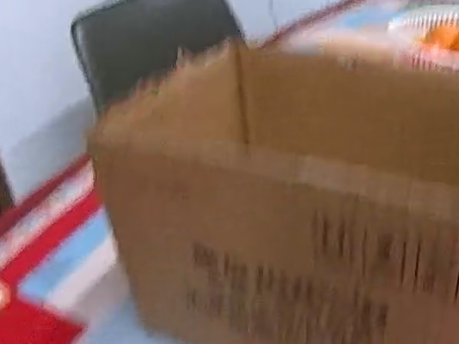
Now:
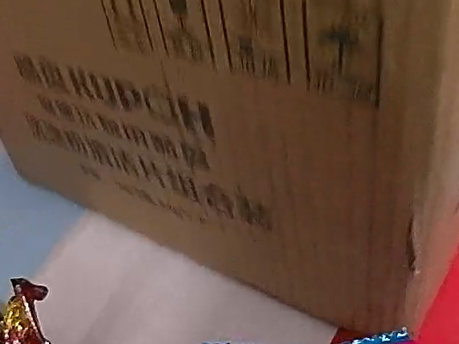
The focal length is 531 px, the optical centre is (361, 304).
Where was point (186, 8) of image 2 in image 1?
[391, 254]
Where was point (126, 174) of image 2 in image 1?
[286, 343]
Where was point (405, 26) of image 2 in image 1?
out of view
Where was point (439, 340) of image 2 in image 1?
out of view
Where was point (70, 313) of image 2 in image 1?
out of view
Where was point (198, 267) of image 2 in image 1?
out of view
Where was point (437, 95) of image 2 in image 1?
out of view
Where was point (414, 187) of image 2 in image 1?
out of view
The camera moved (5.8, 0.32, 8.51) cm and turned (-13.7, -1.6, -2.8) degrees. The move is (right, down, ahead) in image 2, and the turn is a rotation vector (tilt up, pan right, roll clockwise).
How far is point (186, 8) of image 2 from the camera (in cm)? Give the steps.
Match in image 1: (391, 254)
Lens distortion: too large to triangulate
Estimated depth ≈ 10.2 cm
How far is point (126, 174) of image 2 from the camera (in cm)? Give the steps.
Match in image 1: (286, 343)
Lens distortion: too large to triangulate
Estimated depth ≈ 18.1 cm
